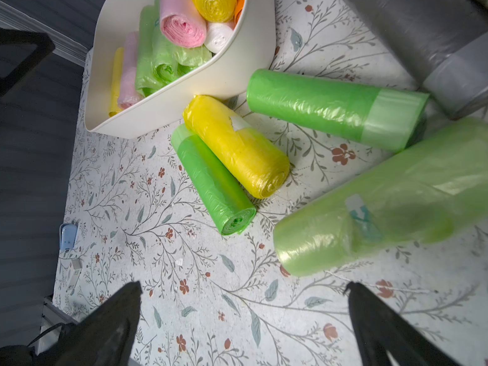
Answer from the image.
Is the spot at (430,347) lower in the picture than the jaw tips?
yes
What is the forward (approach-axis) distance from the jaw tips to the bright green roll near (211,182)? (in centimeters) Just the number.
13.8
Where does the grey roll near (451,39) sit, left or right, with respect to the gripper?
right
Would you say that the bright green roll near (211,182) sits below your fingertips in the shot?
no
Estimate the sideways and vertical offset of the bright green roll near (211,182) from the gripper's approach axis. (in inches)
1.5 to the left, 0.8 down
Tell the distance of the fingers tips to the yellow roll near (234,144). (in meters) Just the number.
0.138
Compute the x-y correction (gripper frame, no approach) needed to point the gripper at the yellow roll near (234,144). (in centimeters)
1.3 to the left, 2.0 up
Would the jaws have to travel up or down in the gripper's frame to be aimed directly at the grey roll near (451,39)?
up
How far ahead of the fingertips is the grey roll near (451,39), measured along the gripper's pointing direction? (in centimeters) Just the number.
9.1
